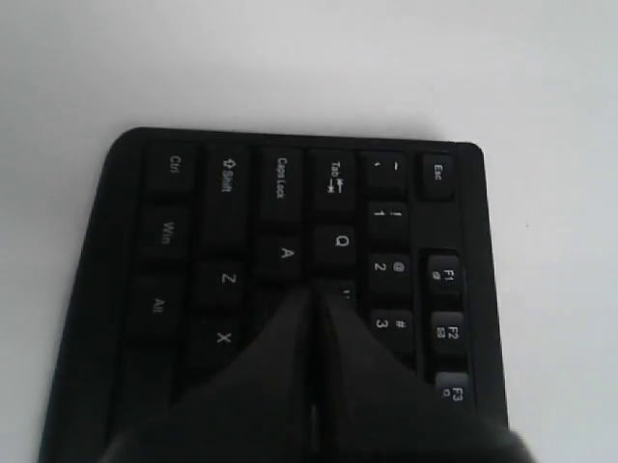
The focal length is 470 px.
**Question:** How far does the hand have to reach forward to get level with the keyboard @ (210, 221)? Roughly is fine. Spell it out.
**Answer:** two inches

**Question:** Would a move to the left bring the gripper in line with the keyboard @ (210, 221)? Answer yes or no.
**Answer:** yes

